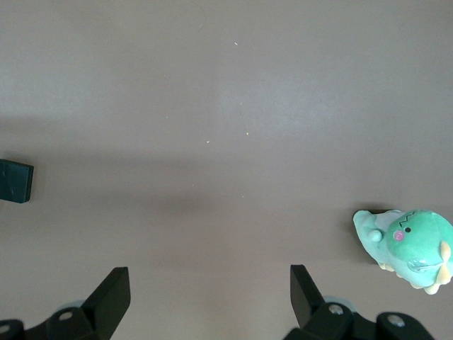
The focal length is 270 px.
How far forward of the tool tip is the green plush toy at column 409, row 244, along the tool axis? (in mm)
approx. 256 mm
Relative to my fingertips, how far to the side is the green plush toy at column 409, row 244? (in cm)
right by 30.1 cm
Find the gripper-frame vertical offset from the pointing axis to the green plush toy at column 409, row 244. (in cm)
down by 8.6 cm
